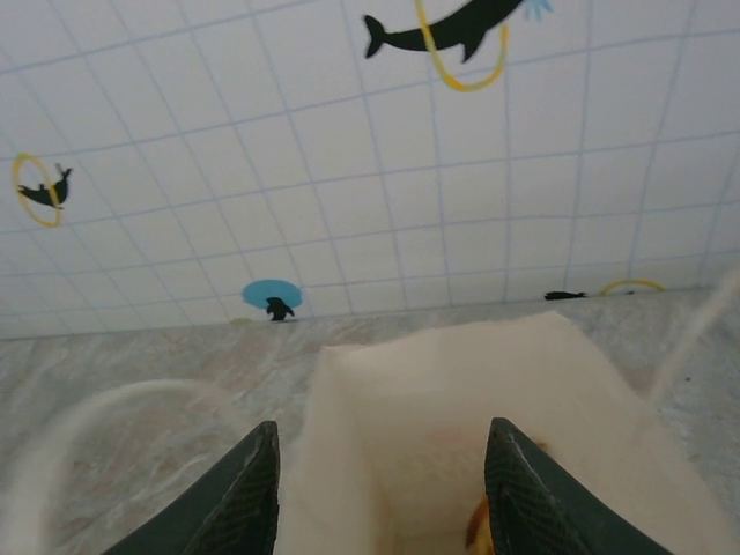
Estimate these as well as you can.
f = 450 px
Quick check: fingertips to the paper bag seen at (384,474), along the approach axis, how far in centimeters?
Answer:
14.9
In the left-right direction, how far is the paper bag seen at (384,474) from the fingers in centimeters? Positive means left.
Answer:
-0.3
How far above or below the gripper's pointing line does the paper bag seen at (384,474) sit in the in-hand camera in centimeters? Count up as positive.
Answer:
-18.3
